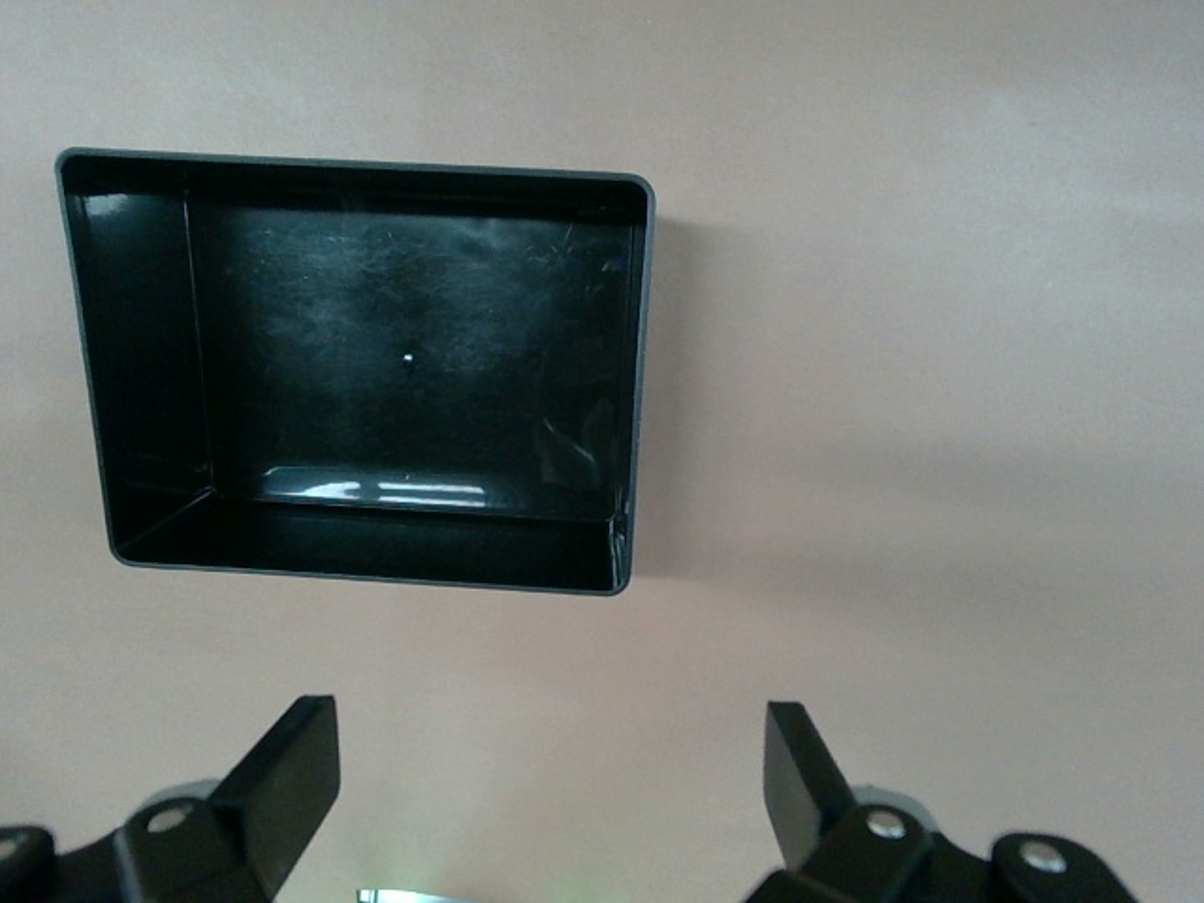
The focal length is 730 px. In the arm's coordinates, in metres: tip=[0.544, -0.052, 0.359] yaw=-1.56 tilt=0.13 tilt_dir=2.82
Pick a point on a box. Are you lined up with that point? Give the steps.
Box: pixel (360, 367)
Spot straight below the gripper: (607, 416)
Error right in the picture ~ -0.175 m
Error up in the picture ~ 0.037 m
Picture right, in the arm's axes = (cos(yaw), sin(yaw)) = (cos(-1.56), sin(-1.56)) = (0.011, -1.000)
Picture up, in the arm's axes = (-sin(yaw), cos(yaw)) = (1.000, 0.011)
Move = error right * picture right + error up * picture up = -0.175 * (0.011, -1.000) + 0.037 * (1.000, 0.011) = (0.035, 0.175) m
Target = tip + move = (0.544, -0.052) + (0.035, 0.175) = (0.579, 0.123) m
Length of the move = sqrt(0.035**2 + 0.175**2) = 0.178 m
Lined up (within 0.02 m)? 0.178 >= 0.02, so no
